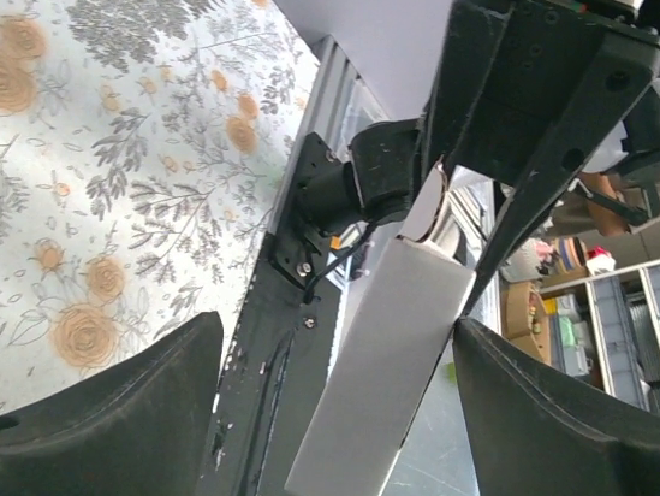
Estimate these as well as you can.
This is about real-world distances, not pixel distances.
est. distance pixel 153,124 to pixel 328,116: 29.4 centimetres.
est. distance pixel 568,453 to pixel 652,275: 445.9 centimetres.
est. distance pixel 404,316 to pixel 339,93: 62.1 centimetres.
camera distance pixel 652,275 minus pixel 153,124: 338.9 centimetres.
